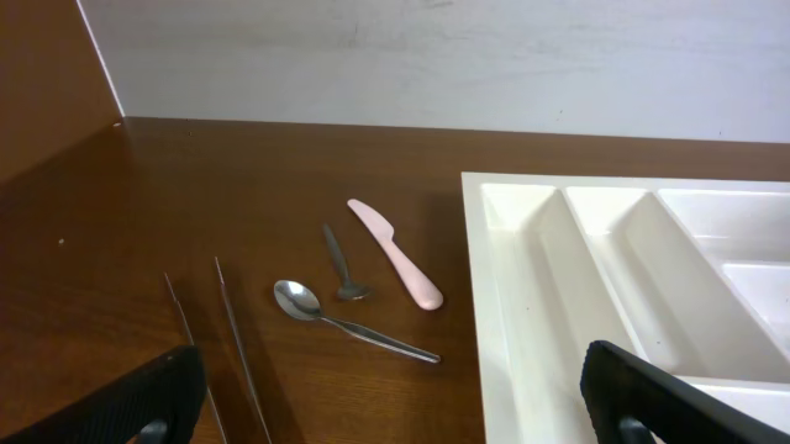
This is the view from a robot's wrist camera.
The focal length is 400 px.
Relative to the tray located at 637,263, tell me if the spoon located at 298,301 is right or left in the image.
left
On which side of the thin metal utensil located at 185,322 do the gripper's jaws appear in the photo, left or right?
right
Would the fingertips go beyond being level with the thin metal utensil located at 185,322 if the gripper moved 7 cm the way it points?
no
